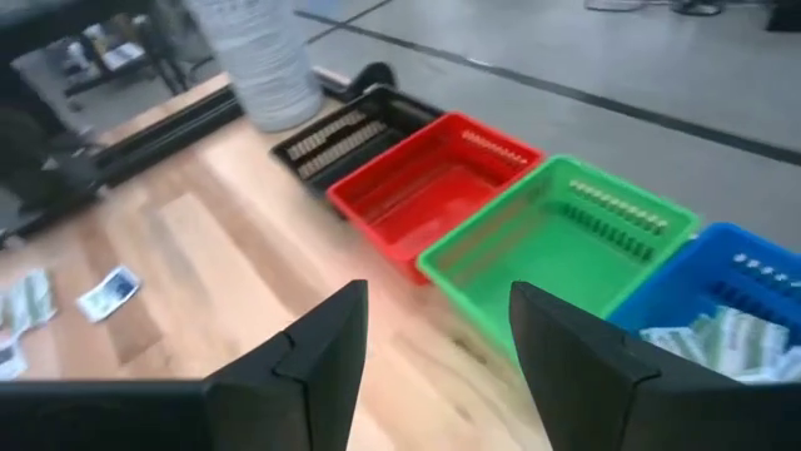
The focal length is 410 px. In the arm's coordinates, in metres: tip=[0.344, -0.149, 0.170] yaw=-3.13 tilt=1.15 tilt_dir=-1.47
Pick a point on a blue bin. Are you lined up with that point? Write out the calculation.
Blue bin: at (702, 279)
Going straight down, the gripper lands: below the image
Gap right in the image ≈ 0.163 m
Gap up in the image ≈ 0.103 m
Image right, in the arm's axes = (cos(yaw), sin(yaw)) = (cos(-3.13), sin(-3.13)) = (-1.000, -0.012)
Image up, in the arm's axes = (-sin(yaw), cos(yaw)) = (0.012, -1.000)
Move = gap right · image right + gap up · image up = 0.163 · (-1.000, -0.012) + 0.103 · (0.012, -1.000) = (-0.162, -0.105) m
New position = tip + move = (0.344, -0.149) + (-0.162, -0.105) = (0.182, -0.254) m
Length of the move = √((-0.162)² + (-0.105)²) = 0.193 m
Lined up (within 0.02 m)? 0.193 ≥ 0.02, so no
